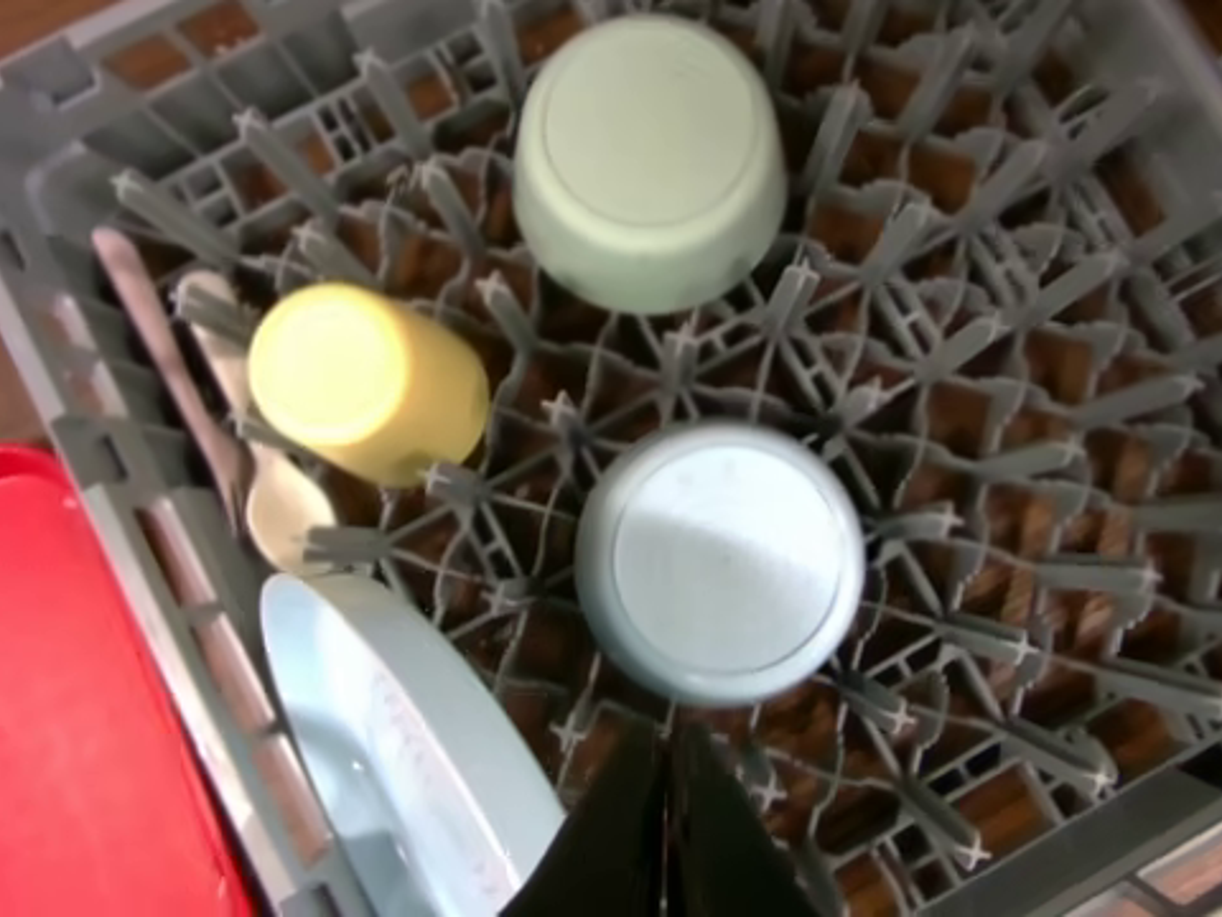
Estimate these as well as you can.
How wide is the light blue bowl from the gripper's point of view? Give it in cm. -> 10.2 cm.
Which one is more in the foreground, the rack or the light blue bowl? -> The light blue bowl.
